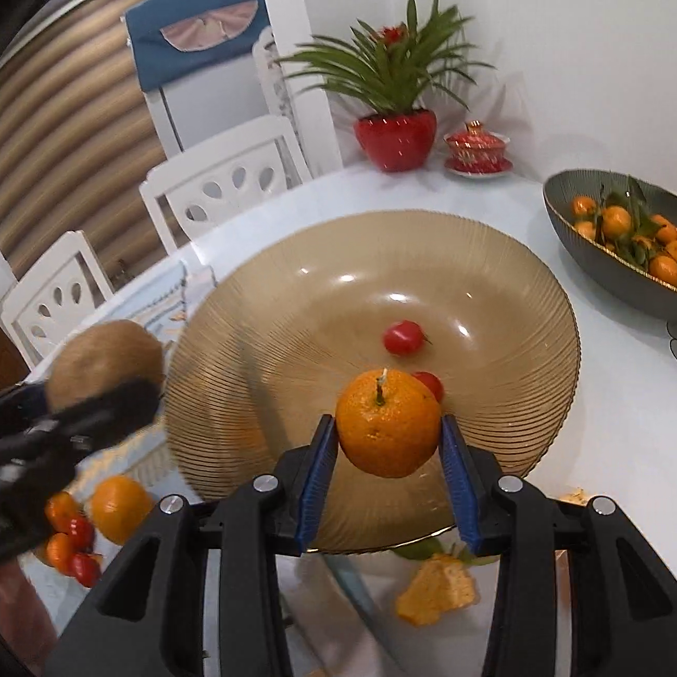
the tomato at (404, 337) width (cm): 3.1
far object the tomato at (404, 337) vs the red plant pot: red plant pot
